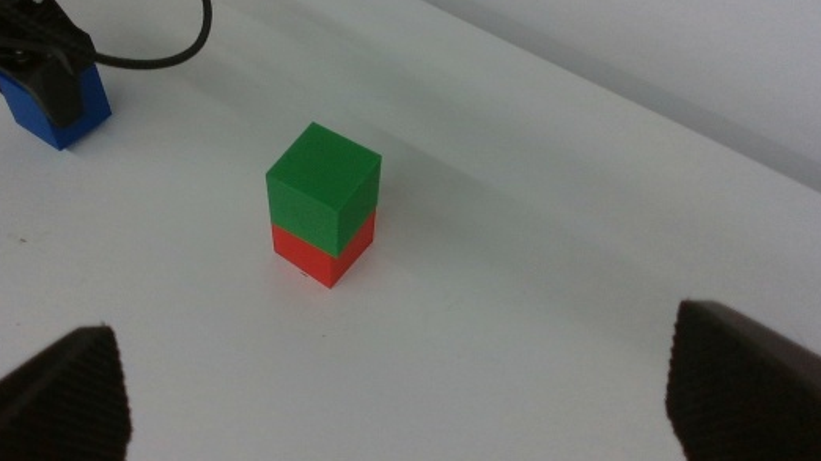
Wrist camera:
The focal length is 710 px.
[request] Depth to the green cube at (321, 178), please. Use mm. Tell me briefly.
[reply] Relative to the camera, the green cube at (321, 178) sits at a depth of 421mm.
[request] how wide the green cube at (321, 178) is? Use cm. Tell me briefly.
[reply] To grasp the green cube at (321, 178), the gripper must open about 7.0cm.
